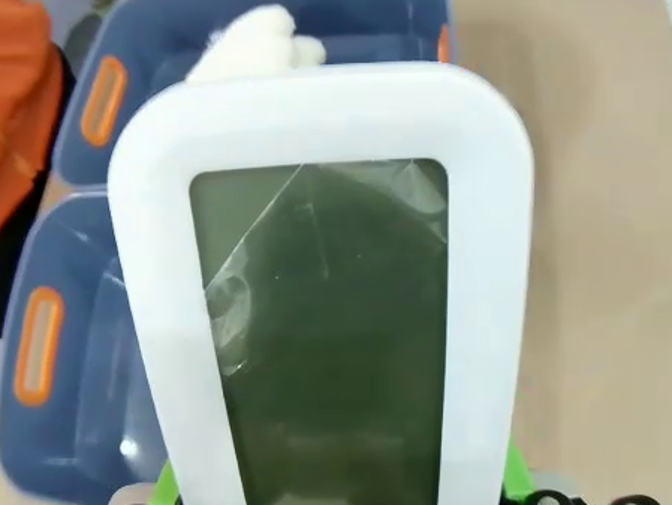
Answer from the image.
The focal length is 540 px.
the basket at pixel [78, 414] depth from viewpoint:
0.366 m
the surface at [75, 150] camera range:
0.379 m
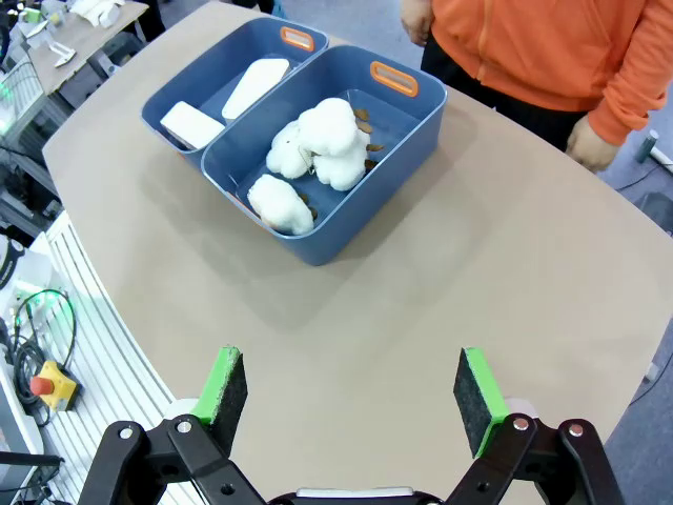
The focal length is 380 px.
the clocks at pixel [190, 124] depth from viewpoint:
0.492 m
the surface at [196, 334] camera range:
0.457 m
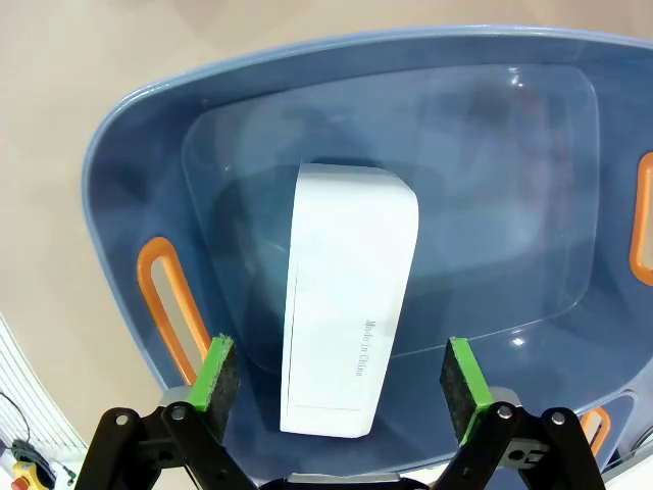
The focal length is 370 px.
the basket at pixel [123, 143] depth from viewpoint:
0.121 m
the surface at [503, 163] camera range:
0.198 m
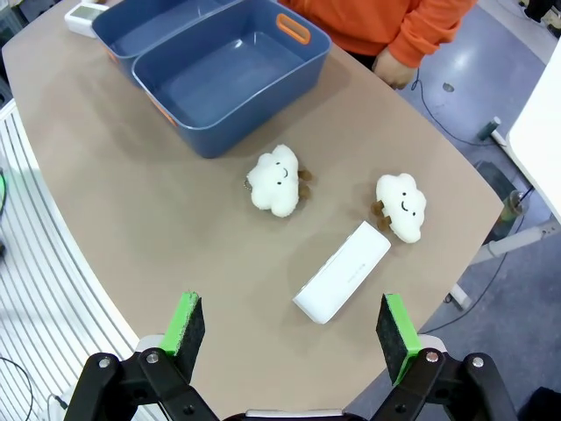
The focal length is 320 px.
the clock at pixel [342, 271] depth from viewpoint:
0.364 m
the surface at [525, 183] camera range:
1.523 m
